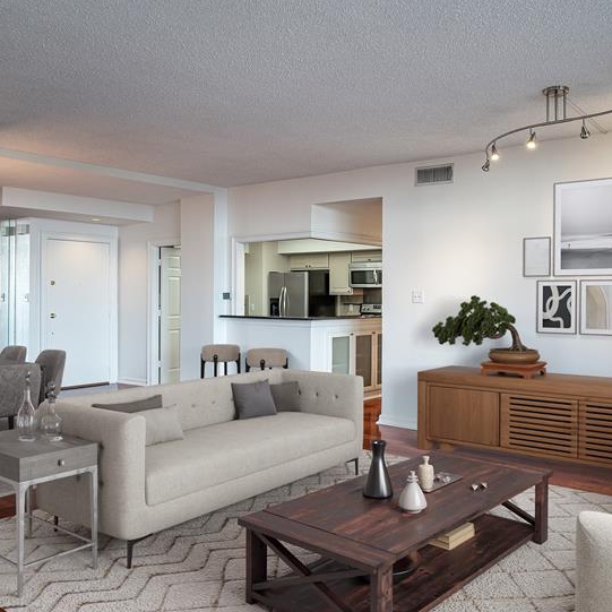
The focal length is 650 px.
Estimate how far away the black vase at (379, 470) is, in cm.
299.4
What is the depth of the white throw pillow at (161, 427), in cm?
371.5
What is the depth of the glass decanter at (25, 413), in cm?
306.6
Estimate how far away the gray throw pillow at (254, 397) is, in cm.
456.6
